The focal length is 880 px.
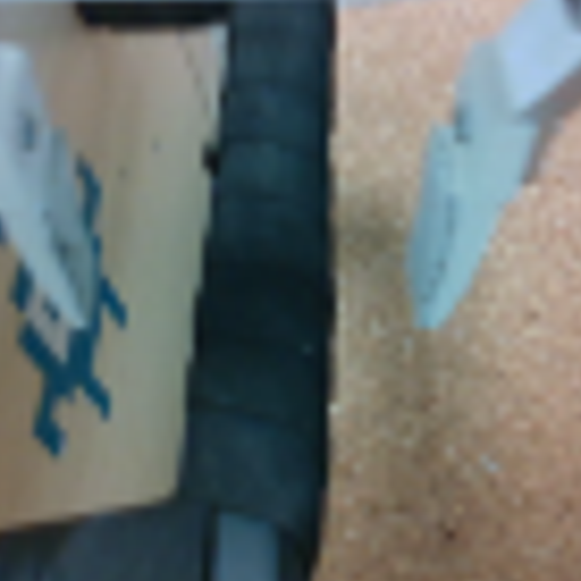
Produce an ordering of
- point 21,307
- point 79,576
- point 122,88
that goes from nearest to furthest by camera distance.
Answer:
point 79,576 → point 21,307 → point 122,88

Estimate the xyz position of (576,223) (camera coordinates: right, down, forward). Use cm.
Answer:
(11.3, -2.7, 35.4)

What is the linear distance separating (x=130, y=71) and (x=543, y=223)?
0.17 meters

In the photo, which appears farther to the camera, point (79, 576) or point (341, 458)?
point (341, 458)

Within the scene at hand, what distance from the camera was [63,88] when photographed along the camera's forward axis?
26.1cm

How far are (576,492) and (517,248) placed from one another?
0.331 ft

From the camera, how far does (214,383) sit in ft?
0.57

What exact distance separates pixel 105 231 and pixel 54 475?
8.2 cm

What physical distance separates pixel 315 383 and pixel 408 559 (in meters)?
0.14

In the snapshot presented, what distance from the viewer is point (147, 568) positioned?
6.04 inches

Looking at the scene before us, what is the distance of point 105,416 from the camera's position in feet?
0.87

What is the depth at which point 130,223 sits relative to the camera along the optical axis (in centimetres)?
29.9

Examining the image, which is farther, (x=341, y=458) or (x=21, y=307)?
(x=341, y=458)

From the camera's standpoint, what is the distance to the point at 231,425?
0.552 feet

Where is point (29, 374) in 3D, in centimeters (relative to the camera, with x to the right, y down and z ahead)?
(-6.6, 2.1, 22.3)

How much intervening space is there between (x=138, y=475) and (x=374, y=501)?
0.08 metres

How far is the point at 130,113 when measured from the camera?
31.0 centimetres

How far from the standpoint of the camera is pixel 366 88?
1.328 ft

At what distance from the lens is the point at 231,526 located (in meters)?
0.16

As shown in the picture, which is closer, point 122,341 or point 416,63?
point 122,341

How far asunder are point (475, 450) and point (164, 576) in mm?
179

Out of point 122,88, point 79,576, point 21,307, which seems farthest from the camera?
point 122,88

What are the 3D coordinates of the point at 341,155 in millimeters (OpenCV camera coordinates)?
(22, -59, 388)
